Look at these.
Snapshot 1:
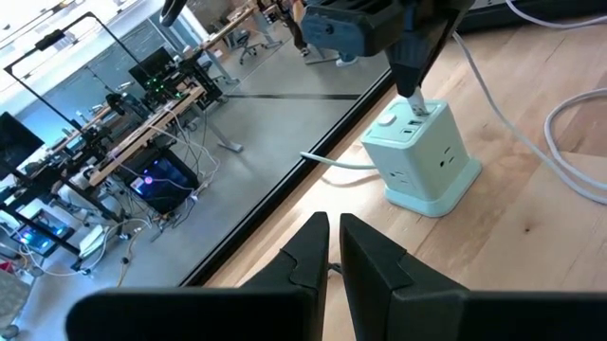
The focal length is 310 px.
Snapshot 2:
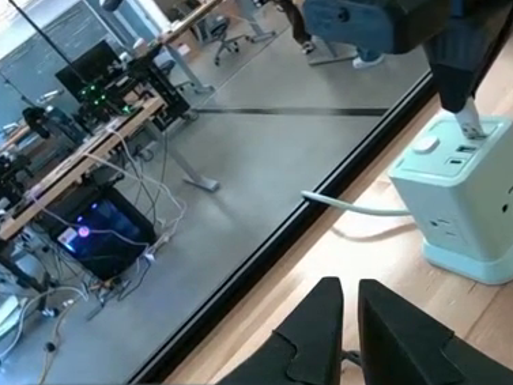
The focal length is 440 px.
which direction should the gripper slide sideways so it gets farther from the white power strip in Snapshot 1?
left
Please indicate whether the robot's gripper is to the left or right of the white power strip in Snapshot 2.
left
